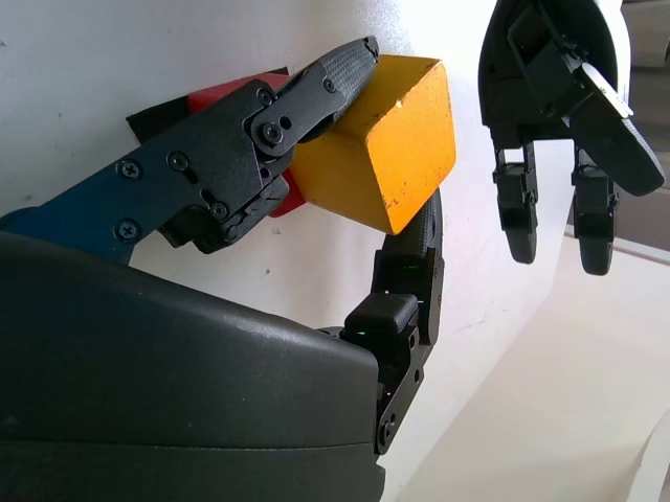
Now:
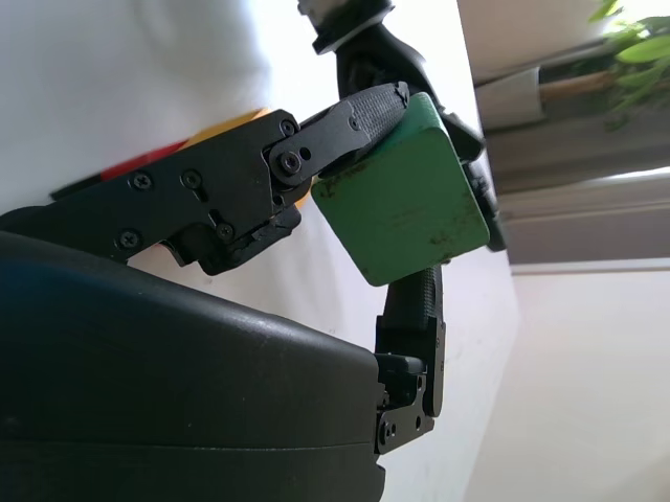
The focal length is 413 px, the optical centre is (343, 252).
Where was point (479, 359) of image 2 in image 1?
[503, 316]
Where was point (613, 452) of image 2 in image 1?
[598, 434]
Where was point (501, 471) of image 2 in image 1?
[487, 418]
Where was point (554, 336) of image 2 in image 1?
[581, 309]
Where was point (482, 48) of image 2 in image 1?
out of view
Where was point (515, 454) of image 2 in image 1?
[505, 407]
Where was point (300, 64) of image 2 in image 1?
out of view
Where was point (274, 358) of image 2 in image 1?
on the gripper
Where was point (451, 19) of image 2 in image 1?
out of view
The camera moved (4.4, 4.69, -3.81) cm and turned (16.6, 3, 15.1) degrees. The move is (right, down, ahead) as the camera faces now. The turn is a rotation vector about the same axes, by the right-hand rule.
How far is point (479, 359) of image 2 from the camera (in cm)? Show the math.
In image 1: (503, 316)
Lens distortion: small
Without the rotation = (503, 316) rotated by (-16.6, -3, -15.1) degrees = (518, 398)
Disparity in x = 518 - 479 = 39 px
Pixels from centre = 518 - 343 = 175 px
Depth = (focal length × move right - pixels from centre × move ahead) / disparity = (413 × 4.4 - 175 × (-3.81)) / 39 = (1817.2 - (-666.75)) / 39 = 2483.95 / 39 = 63.7 cm
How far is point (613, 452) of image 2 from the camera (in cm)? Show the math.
In image 1: (598, 434)
Lens distortion: small
Without the rotation = (598, 434) rotated by (-16.6, -3, -15.1) degrees = (667, 504)
Disparity in x = 667 - 613 = 54 px
Pixels from centre = 667 - 343 = 324 px
Depth = (focal length × move right - pixels from centre × move ahead) / disparity = (413 × 4.4 - 324 × (-3.81)) / 54 = (1817.2 - (-1234.44)) / 54 = 3051.64 / 54 = 56.5 cm
